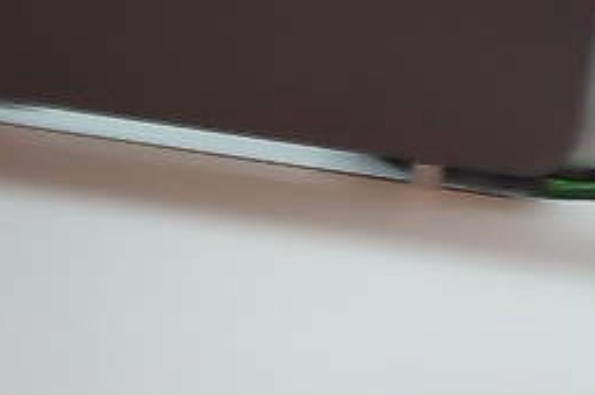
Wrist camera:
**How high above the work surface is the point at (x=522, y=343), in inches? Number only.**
0.0

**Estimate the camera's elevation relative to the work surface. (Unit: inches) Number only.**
11.4

